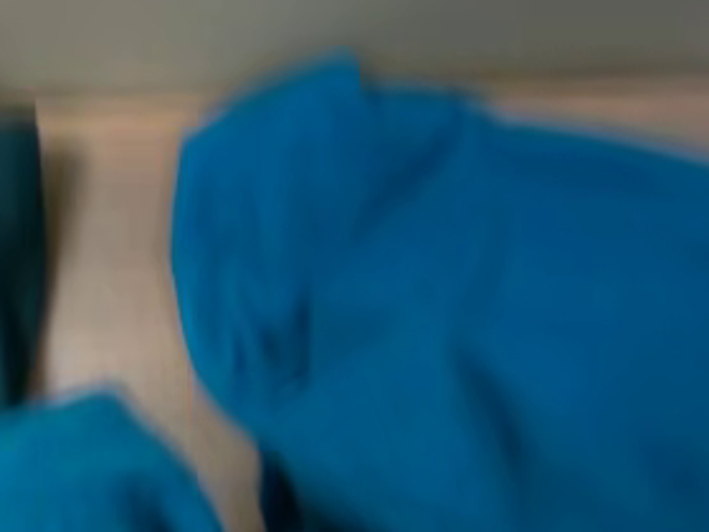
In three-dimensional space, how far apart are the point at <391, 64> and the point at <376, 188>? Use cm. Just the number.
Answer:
10.0
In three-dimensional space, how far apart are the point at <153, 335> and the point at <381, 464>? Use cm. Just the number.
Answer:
14.2
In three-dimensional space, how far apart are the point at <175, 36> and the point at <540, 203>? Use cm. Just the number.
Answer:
20.6
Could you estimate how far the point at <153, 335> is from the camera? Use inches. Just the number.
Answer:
17.0
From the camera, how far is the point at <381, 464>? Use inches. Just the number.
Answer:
14.7
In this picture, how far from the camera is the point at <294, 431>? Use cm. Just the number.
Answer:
38.6
